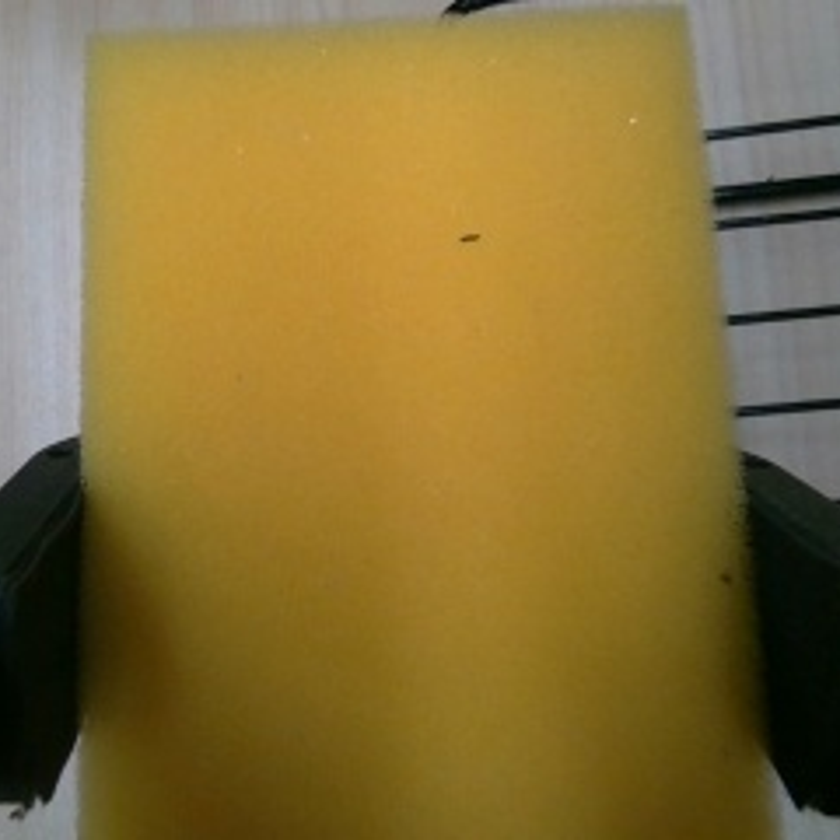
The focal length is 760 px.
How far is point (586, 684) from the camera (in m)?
0.074
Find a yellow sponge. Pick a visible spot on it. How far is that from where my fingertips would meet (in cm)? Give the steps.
Where the fingertips would meet: at (377, 463), depth ≈ 11.2 cm
Yellow sponge: at (418, 624), depth ≈ 7.5 cm
Forward = object depth - fingertip depth = 7.5 - 11.2 = -3.7 cm
Right of the fingertips ≈ 0.1 cm
Down from the fingertips ≈ 1.4 cm
Distance = sqrt(forward^2 + right^2 + down^2) = sqrt((-3.7)^2 + 0.1^2 + 1.4^2) = 4.0 cm
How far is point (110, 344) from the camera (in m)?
0.078
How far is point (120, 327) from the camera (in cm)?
7.8
